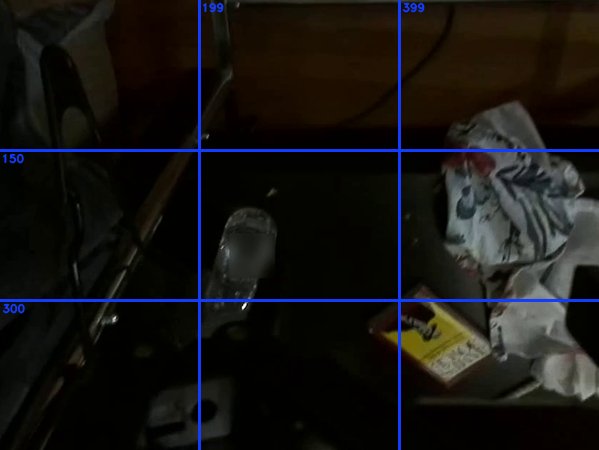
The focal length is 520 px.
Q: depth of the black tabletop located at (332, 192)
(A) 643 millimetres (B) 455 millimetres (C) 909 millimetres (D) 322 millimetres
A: (A) 643 millimetres
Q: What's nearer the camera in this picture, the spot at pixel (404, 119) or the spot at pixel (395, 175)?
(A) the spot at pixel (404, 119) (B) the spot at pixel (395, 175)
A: (B) the spot at pixel (395, 175)
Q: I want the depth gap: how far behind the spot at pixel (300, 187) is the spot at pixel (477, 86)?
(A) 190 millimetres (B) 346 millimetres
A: (B) 346 millimetres
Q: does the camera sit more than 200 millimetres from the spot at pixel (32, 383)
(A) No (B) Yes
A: (B) Yes
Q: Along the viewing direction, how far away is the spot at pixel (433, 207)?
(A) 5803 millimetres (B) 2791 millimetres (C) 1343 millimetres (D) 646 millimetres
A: (D) 646 millimetres
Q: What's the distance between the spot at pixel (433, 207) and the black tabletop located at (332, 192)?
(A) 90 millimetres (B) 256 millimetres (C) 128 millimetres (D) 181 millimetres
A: (C) 128 millimetres
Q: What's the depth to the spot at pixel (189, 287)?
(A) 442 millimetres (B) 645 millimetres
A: (B) 645 millimetres
